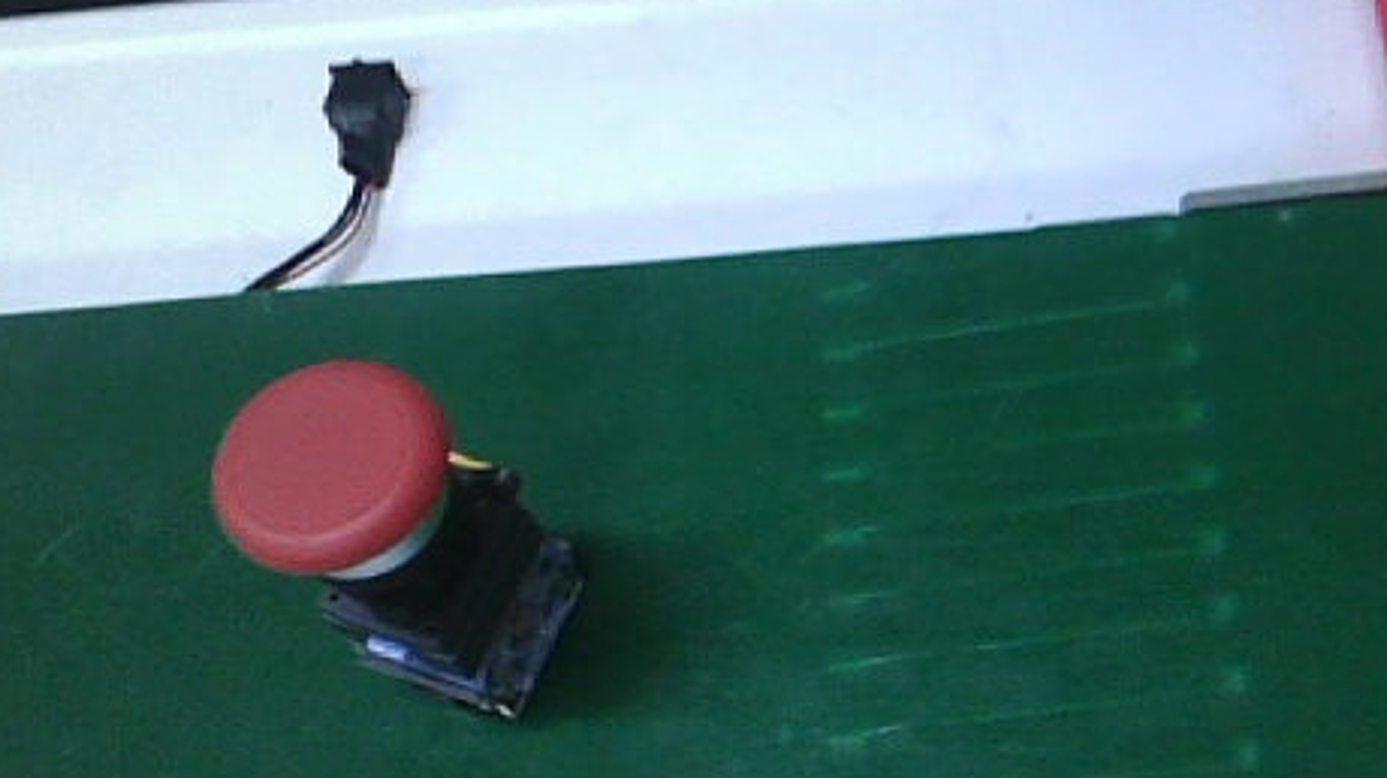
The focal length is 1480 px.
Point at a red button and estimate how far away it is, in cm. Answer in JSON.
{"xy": [330, 462], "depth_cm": 23.0}
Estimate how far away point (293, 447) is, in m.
0.232
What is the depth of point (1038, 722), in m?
0.281
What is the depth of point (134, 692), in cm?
30.7
